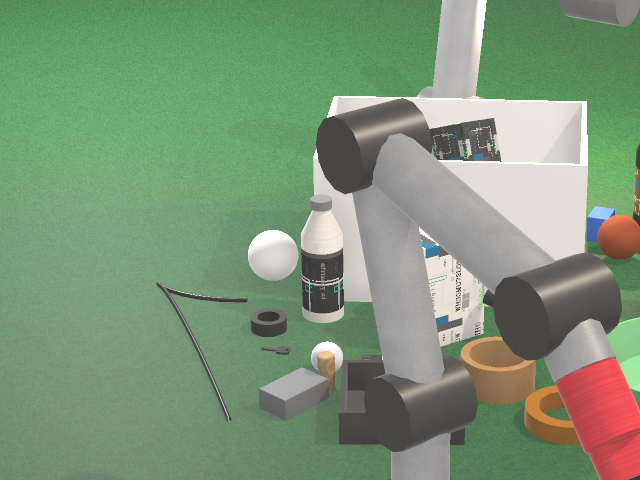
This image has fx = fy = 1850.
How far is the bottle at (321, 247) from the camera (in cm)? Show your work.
Physical span ~ 18.3 cm
Edge pixels: (320, 195), (323, 322)
Span in pixels = sqrt((323 - 320)**2 + (322 - 195)**2) = 127 px
Distance from the camera = focal length * physical span / span in pixels = 1850 * 18.3 / 127 = 266.6 cm
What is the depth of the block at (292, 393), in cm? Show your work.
Physical span ~ 9.1 cm
Edge pixels: (262, 409), (325, 378)
Span in pixels = sqrt((325 - 262)**2 + (409 - 378)**2) = 70 px
Distance from the camera = focal length * physical span / span in pixels = 1850 * 9.1 / 70 = 240.5 cm
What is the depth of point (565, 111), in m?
2.783
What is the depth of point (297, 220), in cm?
294.4
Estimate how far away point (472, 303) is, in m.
2.539
